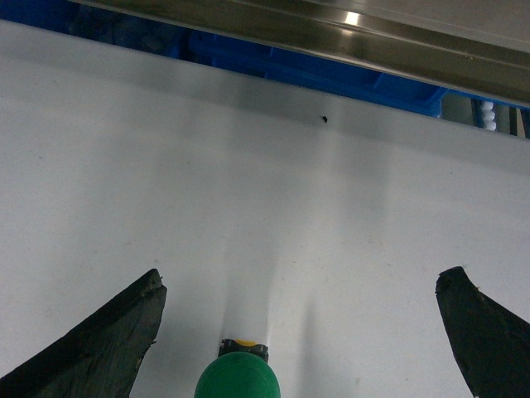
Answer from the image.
The Euclidean distance from the gripper fingertips to the green button is 7 centimetres.
